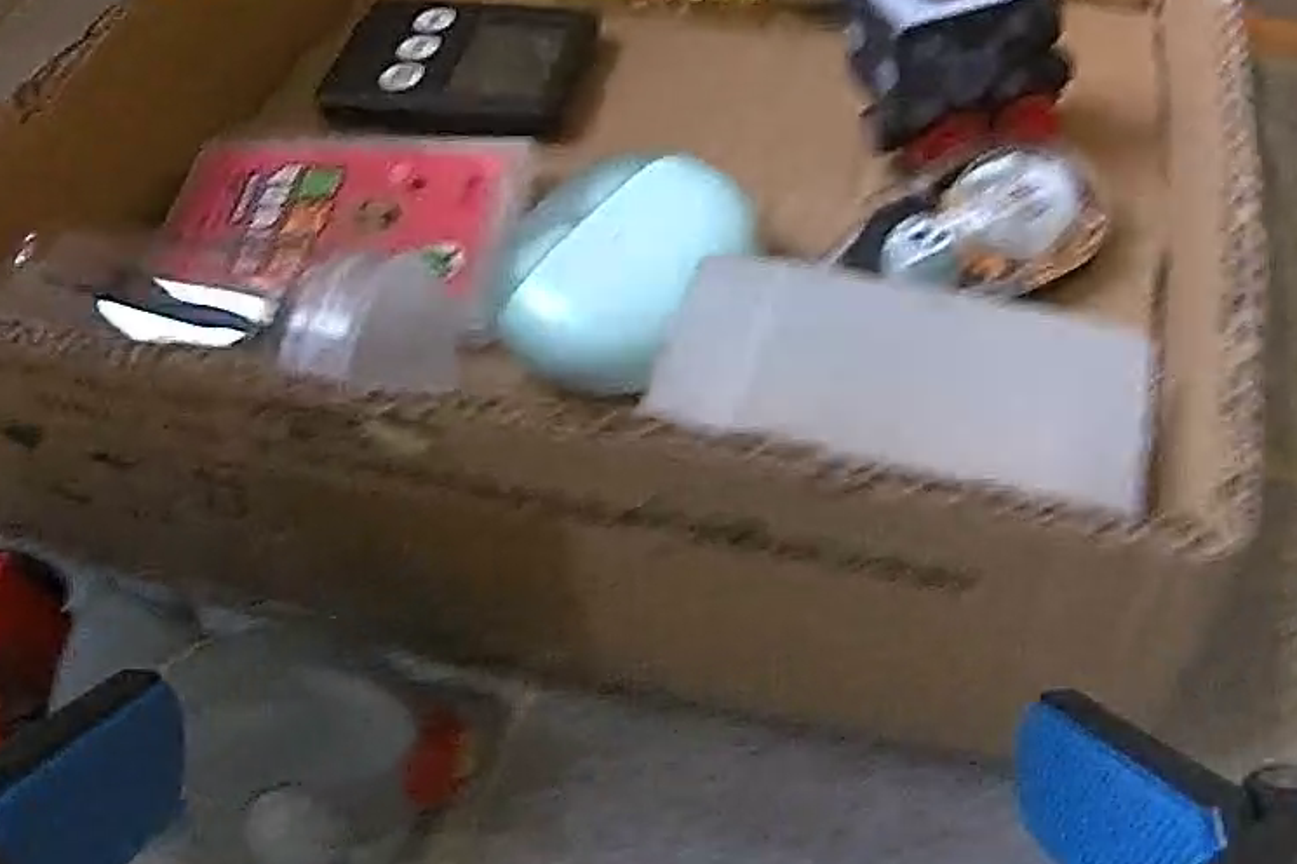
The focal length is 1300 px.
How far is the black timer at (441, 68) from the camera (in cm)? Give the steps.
Actual size ≈ 7.3 cm
Opposite edges: (333, 63), (599, 77)
Size in the image = √((599 − 333)² + (77 − 63)²) = 266 px
Depth = focal length × actual size / size in the image = 1300 × 7.3 / 266 = 35.7 cm
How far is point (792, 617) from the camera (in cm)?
19.4
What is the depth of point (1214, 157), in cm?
22.3
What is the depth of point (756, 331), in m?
0.22
